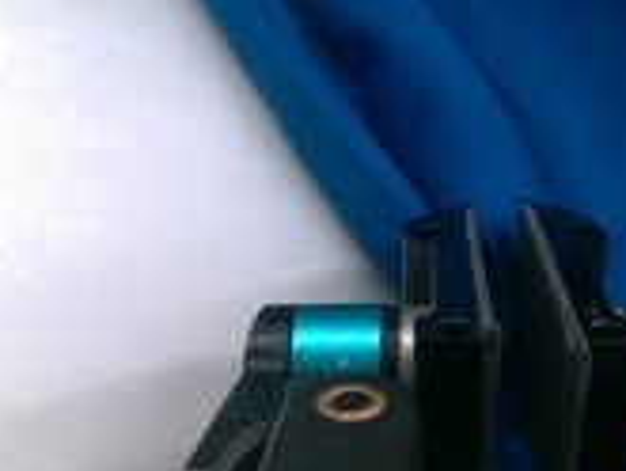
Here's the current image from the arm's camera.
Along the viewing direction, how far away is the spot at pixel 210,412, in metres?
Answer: The spot at pixel 210,412 lies at roughly 0.108 metres from the camera.
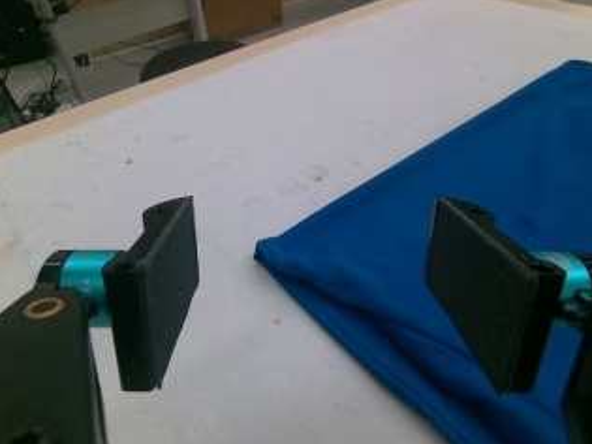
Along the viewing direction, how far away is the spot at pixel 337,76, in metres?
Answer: The spot at pixel 337,76 lies at roughly 0.405 metres from the camera.
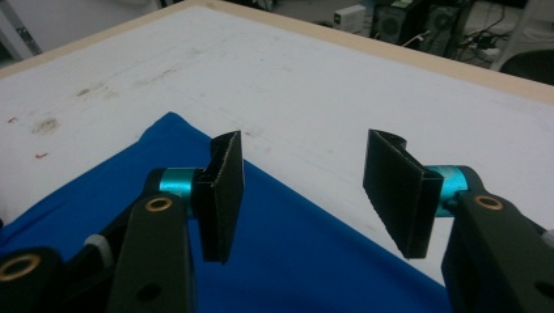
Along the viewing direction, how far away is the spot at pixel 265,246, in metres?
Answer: The spot at pixel 265,246 lies at roughly 0.193 metres from the camera.
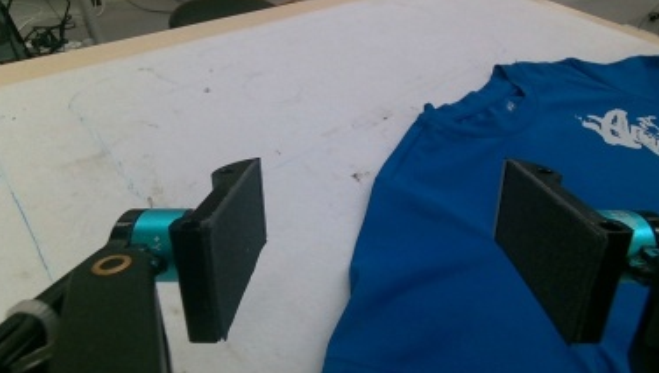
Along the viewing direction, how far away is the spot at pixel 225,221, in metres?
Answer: The spot at pixel 225,221 lies at roughly 0.082 metres from the camera.
